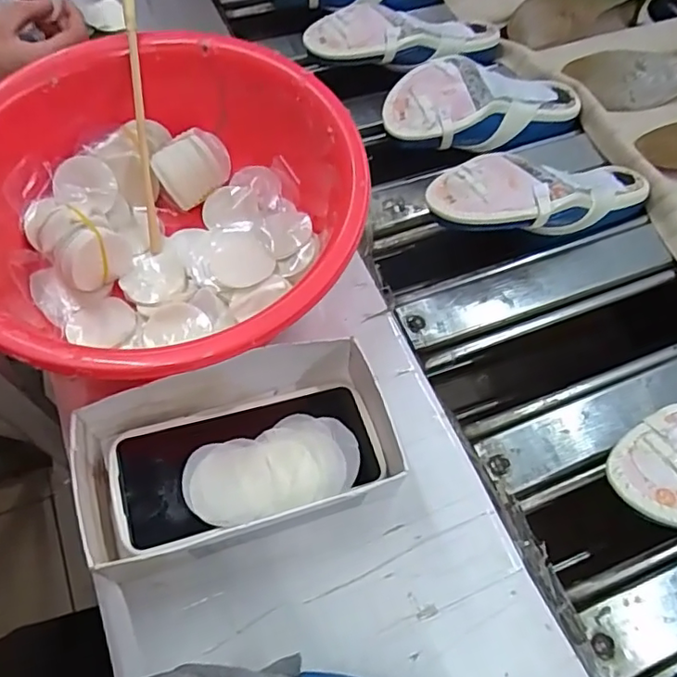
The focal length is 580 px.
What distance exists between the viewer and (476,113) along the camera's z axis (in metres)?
0.548

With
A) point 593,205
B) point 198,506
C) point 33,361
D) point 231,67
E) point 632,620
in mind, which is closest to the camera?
point 33,361

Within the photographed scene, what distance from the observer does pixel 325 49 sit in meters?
0.609

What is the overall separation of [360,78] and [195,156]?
0.819 feet

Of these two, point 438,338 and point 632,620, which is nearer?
point 632,620

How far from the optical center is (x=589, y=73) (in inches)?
26.40

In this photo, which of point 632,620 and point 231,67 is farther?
point 231,67

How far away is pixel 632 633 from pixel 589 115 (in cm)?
50.3

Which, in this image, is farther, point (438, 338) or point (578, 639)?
point (438, 338)

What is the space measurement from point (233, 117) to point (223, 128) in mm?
15

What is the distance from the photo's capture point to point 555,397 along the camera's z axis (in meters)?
0.476

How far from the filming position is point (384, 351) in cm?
44.3

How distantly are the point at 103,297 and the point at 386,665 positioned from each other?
323 mm

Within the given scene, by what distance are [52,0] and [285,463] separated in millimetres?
497

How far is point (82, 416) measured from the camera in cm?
35.9

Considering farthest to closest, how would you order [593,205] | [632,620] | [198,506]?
[593,205]
[632,620]
[198,506]

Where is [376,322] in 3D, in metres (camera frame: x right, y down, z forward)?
(0.030, -0.013, 0.457)

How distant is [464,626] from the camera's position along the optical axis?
354mm

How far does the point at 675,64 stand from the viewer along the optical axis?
0.665m

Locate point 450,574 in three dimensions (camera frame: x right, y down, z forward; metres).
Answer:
(0.071, 0.150, 0.367)

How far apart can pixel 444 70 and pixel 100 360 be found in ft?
1.458

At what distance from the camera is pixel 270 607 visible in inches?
13.92

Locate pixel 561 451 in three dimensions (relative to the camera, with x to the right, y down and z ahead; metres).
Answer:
(0.171, 0.086, 0.442)
